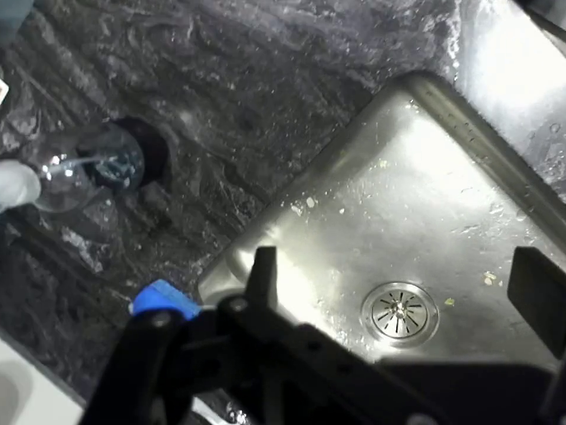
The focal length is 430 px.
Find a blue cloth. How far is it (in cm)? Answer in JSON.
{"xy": [159, 297], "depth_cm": 52.5}
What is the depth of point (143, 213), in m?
0.518
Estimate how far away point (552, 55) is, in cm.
38.8
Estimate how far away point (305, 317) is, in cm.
48.6
